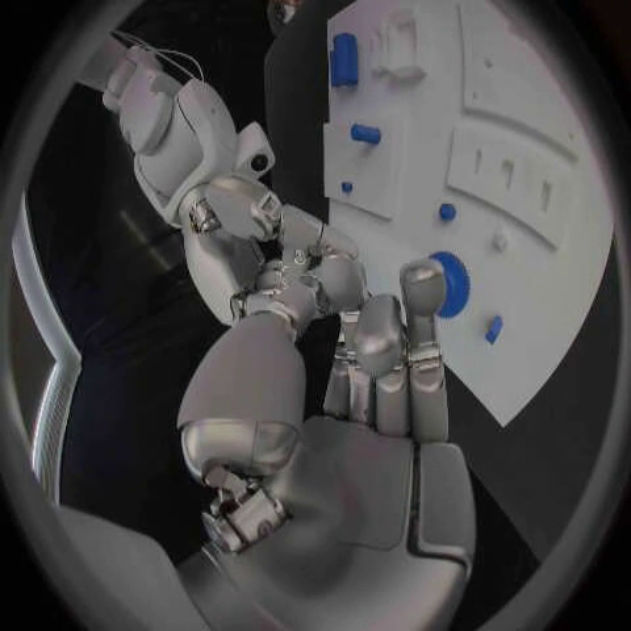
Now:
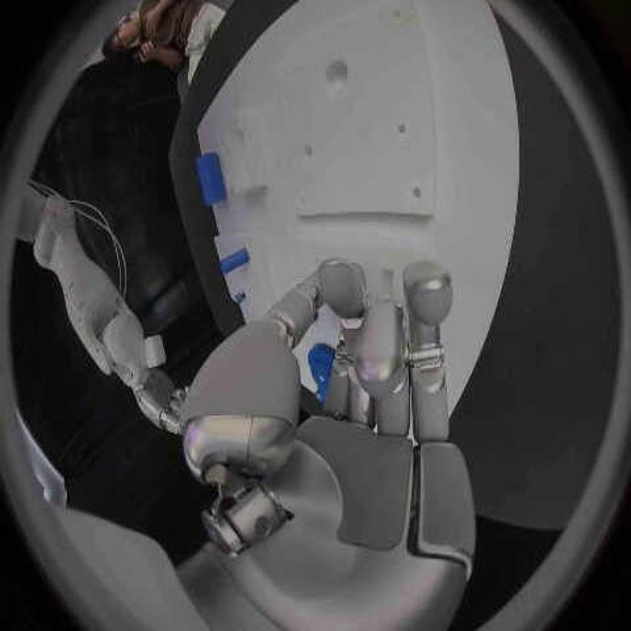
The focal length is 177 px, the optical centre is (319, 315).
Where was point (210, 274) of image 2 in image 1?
[294, 177]
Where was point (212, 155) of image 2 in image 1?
[352, 38]
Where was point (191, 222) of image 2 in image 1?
[283, 122]
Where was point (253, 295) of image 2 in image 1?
[366, 186]
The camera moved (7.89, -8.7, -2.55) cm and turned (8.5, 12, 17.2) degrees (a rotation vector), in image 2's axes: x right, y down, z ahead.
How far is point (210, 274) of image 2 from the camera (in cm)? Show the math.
Match in image 1: (294, 177)
Lens distortion: too large to triangulate
Depth by eye ≈ 42.7 cm
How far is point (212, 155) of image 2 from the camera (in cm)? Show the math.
Match in image 1: (352, 38)
Lens distortion: too large to triangulate
Depth by eye ≈ 17.9 cm
